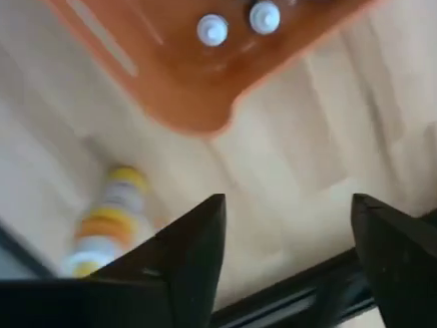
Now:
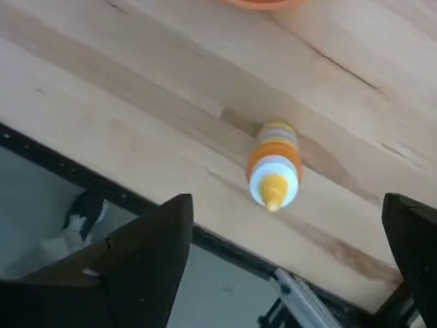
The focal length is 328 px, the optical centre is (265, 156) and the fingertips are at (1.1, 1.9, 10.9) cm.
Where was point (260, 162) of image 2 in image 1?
[88, 241]
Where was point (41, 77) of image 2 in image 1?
out of view
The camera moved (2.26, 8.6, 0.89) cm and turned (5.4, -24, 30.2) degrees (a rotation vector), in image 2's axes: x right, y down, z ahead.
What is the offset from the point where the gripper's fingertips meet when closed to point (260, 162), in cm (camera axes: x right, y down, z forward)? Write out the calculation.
Same point in image 1: (88, 241)
Lens distortion: small
Corrected for the turn = (88, 241) rotated by (-5.4, 24, -30.2) degrees = (299, 304)
Parallax in y = 304 - 162 = 142 px
Pixels from centre = 304 - 156 = 148 px
Depth = (focal length * move down - pixels from centre * move ahead) / parallax = (328 * 8.6 - 148 * 0.89) / 142 = (2820.8 - 131.72) / 142 = 2689.08 / 142 = 18.9 cm
Right of the camera = (x - centre x) * depth / focal length = (260 - 265) * 18.9 / 328 = -0.3 cm
Down from the camera = (y - centre y) * depth / focal length = (162 - 156) * 18.9 / 328 = 0.3 cm
From the fingertips = (right, down, depth) - fingertips = (-0.3, 0.3, 18.9) - (1.1, 1.9, 10.9) = (-1.4, -1.6, 8.0) cm
If I closed now, would that point be between the fingertips? no
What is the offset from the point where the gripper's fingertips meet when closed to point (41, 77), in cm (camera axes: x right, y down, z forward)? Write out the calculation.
Same point in image 1: out of view, so can't triangulate
Estimated depth ~ 26.3 cm
Right of the camera ~ -18.2 cm
Down from the camera ~ -6.4 cm
From the fingertips = (right, down, depth) - fingertips = (-18.2, -6.4, 26.3) - (1.1, 1.9, 10.9) = (-19.3, -8.3, 15.4) cm
If I closed now, would that point be between the fingertips? no
